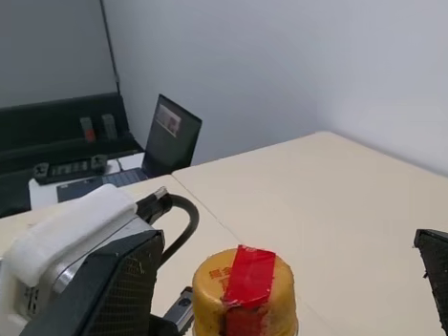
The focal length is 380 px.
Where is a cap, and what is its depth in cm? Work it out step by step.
Position in the image: (244, 303)
Edge pixels: (193, 306), (295, 303)
Size in the image = sqrt((295 - 193)^2 + (306 - 303)^2) = 102 px
Actual size ≈ 2.6 cm
Depth = focal length * actual size / size in the image = 380 * 2.6 / 102 = 9.7 cm
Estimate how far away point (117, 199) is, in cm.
14.7
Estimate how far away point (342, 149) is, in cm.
77.9
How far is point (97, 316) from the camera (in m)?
0.06
